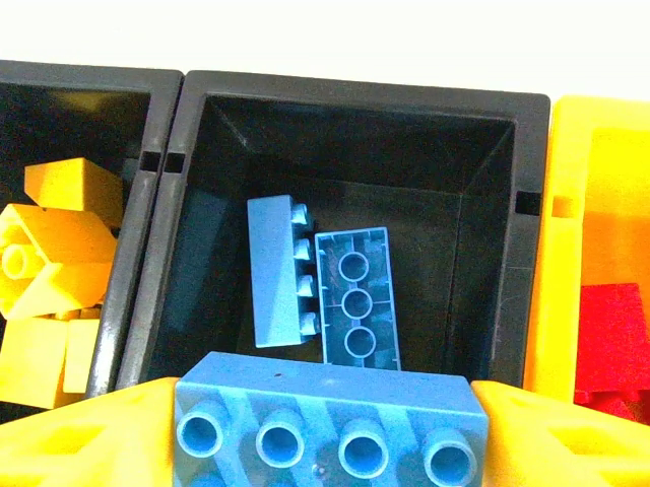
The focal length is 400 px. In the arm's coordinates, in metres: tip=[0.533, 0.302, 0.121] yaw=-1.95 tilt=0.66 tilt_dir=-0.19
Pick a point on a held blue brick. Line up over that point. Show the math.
Held blue brick: pixel (325, 431)
Going straight down, the gripper lands at: (327, 400)
Offset right in the picture ~ 0.002 m
Offset up in the picture ~ -0.003 m
Picture right, in the arm's axes = (cos(yaw), sin(yaw)) = (cos(-1.95), sin(-1.95)) = (-0.370, -0.929)
Picture up, in the arm's axes = (-sin(yaw), cos(yaw)) = (0.929, -0.370)
Move = offset right * picture right + offset up * picture up = 0.002 * (-0.370, -0.929) + (-0.003) * (0.929, -0.370) = (-0.004, -0.001) m
Target = tip + move = (0.533, 0.302) + (-0.004, -0.001) = (0.529, 0.301) m
Distance to move = sqrt((-0.004)**2 + (-0.001)**2) = 0.004 m
Lined up before moving (within 0.02 m)? 0.004 < 0.02, so yes
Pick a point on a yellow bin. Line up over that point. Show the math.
Yellow bin: pixel (568, 254)
Going straight down, the gripper lands at: (327, 400)
Offset right in the picture ~ 0.065 m
Offset up in the picture ~ 0.037 m
Picture right, in the arm's axes = (cos(yaw), sin(yaw)) = (cos(-1.95), sin(-1.95)) = (-0.370, -0.929)
Picture up, in the arm's axes = (-sin(yaw), cos(yaw)) = (0.929, -0.370)
Move = offset right * picture right + offset up * picture up = 0.065 * (-0.370, -0.929) + 0.037 * (0.929, -0.370) = (0.010, -0.074) m
Target = tip + move = (0.533, 0.302) + (0.010, -0.074) = (0.543, 0.228) m
Distance to move = sqrt(0.010**2 + (-0.074)**2) = 0.075 m
Lined up before moving (within 0.02 m)? 0.075 >= 0.02, so no
